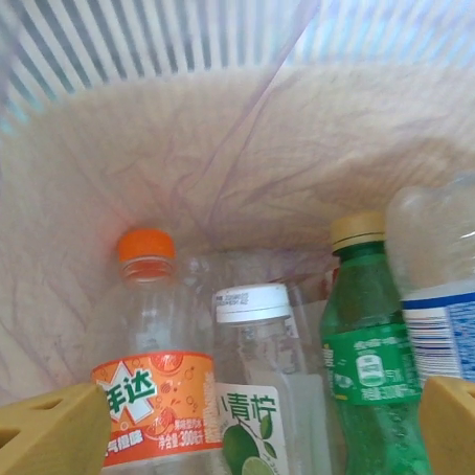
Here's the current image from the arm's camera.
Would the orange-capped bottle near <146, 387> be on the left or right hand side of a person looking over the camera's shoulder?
left

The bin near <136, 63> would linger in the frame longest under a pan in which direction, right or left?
left

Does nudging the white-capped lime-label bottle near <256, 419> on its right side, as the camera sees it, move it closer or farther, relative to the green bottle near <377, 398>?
farther

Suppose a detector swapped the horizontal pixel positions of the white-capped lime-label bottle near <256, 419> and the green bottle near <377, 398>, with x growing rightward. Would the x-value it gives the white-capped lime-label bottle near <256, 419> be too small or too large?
too large

